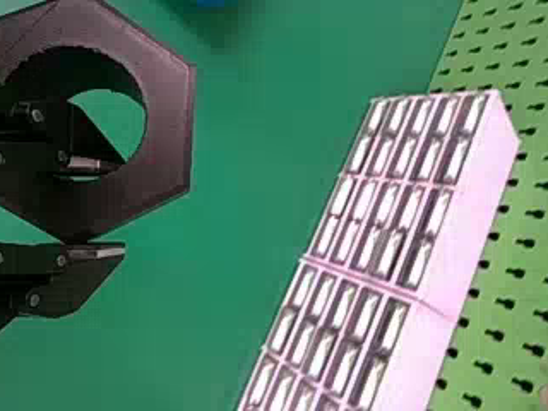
Measured from the camera, the farther of the spot at pixel (458, 72) and the spot at pixel (379, 245) is the spot at pixel (458, 72).
The camera is separated from the spot at pixel (470, 19) by 82.3 cm.
Measured in 3D, the distance from the spot at pixel (235, 172) to the spot at pixel (458, 72) is 56.0 cm.
Measured point to point, the spot at pixel (379, 245) and the spot at pixel (178, 360) are 33.7 cm apart.
Looking through the camera, the spot at pixel (398, 259) is about 52.5 cm away.
